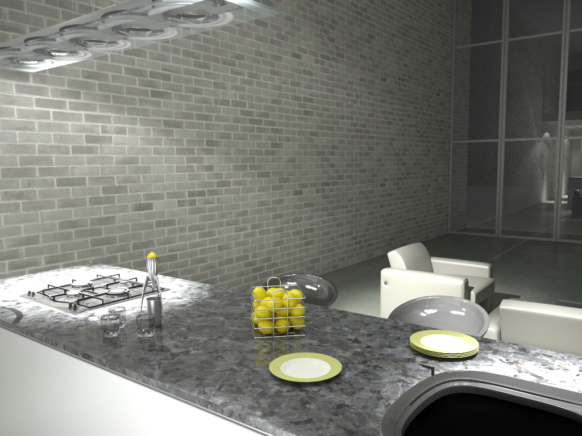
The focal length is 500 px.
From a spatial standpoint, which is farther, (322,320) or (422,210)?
(422,210)

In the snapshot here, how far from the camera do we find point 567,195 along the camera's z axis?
968cm

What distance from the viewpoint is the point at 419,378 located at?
1440 millimetres

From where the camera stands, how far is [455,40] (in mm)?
10673

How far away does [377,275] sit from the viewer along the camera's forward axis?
7.12m

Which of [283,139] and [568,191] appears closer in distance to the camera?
[283,139]

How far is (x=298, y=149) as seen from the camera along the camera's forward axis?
259 inches

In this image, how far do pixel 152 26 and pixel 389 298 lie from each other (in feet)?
12.8

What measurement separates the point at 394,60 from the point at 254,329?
303 inches

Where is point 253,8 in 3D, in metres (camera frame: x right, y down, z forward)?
(-0.11, -0.60, 1.44)

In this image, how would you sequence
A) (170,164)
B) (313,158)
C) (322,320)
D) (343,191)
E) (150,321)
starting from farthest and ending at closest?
1. (343,191)
2. (313,158)
3. (170,164)
4. (322,320)
5. (150,321)

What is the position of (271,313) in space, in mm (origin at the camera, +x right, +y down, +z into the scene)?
(-72, 361, 1911)

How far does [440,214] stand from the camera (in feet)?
35.4

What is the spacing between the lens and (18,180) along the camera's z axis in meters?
3.78

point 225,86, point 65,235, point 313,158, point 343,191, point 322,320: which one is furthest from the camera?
point 343,191

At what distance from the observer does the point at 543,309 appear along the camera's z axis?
120 inches

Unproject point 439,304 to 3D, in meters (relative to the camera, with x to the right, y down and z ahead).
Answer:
(0.74, 0.43, 2.50)

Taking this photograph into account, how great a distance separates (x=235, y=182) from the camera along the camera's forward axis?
565cm

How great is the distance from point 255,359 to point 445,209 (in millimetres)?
10076

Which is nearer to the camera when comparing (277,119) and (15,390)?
(15,390)

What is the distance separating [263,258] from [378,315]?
1612mm

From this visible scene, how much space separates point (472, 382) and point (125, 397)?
3.39ft

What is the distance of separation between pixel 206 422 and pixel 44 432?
3.10 ft
